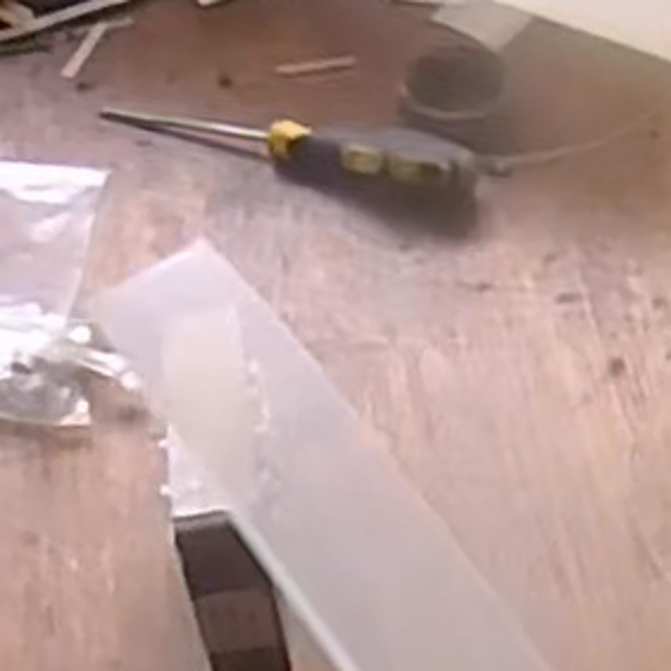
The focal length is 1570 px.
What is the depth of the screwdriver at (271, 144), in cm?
55.1
